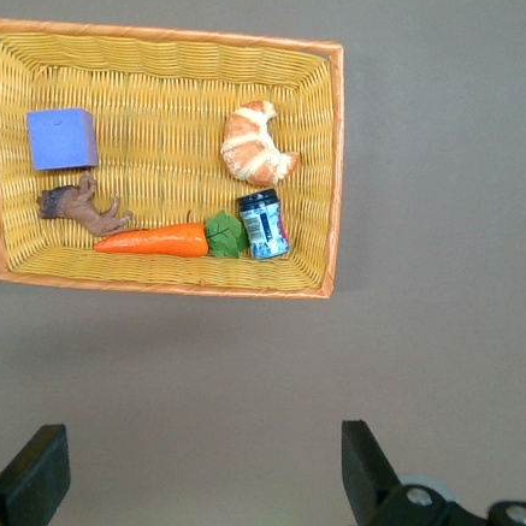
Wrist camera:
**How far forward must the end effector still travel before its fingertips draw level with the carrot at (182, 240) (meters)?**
0.401 meters forward.

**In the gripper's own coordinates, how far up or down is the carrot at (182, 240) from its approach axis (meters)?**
The TCP, moving up or down in the gripper's frame to center on the carrot at (182, 240), needs to go 0.037 meters up.

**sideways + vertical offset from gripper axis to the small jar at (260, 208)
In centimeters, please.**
Aligning the claw with the small jar at (260, 208) in the gripper's own frame takes 4.1 centimeters to the right and 7.4 centimeters up.

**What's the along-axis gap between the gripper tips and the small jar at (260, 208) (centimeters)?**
39.0 centimeters ahead.

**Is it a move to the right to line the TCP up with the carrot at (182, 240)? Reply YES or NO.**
NO.

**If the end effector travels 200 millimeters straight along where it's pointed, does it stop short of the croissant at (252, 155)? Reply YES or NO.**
YES.

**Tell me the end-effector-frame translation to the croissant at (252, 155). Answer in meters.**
The TCP reaches the croissant at (252, 155) after a tool-frame translation of 0.031 meters to the right, 0.134 meters up and 0.385 meters forward.

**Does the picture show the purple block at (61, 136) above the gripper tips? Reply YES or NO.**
YES.

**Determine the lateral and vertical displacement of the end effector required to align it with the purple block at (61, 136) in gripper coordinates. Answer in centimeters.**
It's 17.7 centimeters to the left and 15.3 centimeters up in the gripper's frame.

